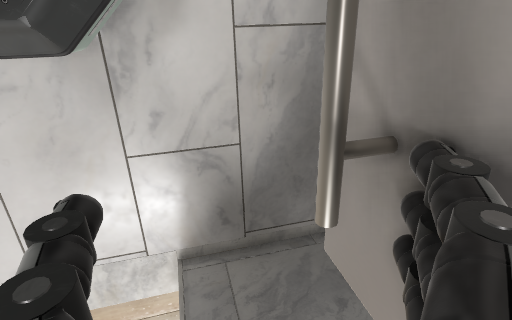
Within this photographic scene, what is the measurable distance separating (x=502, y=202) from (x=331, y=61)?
0.255 ft

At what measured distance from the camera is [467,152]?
11.4 centimetres

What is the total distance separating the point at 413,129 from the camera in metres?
0.139

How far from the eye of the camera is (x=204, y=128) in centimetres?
81.7

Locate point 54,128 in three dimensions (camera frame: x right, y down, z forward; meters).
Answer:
(-0.481, -0.075, 0.723)

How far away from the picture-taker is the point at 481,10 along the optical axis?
0.102 m

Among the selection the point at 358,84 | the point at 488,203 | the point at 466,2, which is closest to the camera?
the point at 488,203

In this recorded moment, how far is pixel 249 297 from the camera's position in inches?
32.20

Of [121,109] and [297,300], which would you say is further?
[297,300]

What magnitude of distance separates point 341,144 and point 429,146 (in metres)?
0.037

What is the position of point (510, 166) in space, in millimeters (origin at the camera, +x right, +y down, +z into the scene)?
(84, 2, 100)

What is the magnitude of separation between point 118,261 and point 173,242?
0.167 meters

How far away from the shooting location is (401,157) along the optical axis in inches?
5.89

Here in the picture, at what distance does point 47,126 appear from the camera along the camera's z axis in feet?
2.354

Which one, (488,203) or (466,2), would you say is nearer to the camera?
(488,203)

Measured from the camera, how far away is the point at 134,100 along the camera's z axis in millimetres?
745

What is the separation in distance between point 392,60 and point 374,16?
0.027 metres

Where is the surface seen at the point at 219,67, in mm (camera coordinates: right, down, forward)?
(-92, -234, 766)

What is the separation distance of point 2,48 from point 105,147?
0.329m

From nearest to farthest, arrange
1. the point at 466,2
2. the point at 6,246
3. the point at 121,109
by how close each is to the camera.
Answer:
the point at 466,2 < the point at 121,109 < the point at 6,246

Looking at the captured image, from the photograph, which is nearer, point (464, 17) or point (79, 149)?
point (464, 17)

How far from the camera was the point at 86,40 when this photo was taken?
1.886 feet

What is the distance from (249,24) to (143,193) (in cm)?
52.9
